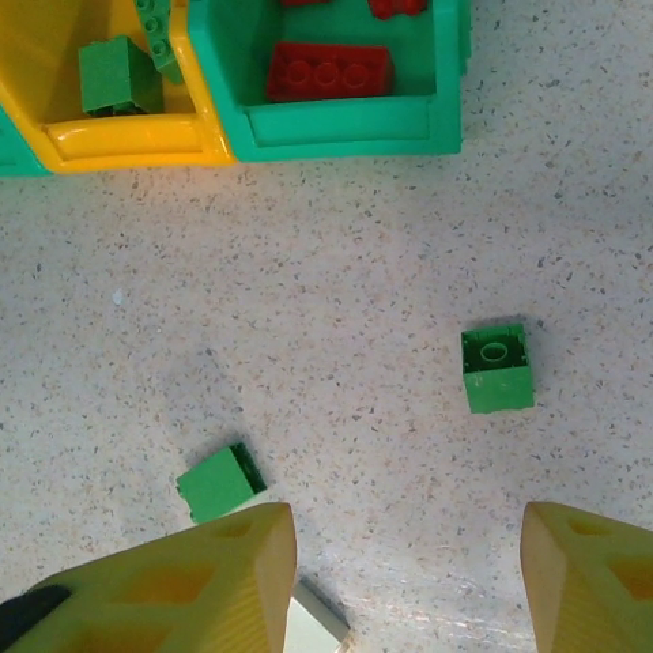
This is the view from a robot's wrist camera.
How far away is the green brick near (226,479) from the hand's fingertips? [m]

0.224 m

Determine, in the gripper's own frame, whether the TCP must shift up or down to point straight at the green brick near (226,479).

down

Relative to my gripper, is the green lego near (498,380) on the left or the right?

right

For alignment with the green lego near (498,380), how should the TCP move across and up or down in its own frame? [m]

right: 0.045 m and down: 0.059 m

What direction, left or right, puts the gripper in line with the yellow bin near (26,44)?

left

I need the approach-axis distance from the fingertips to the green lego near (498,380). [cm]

14.8 cm

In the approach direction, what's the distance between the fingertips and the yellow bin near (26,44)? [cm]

25.4 cm

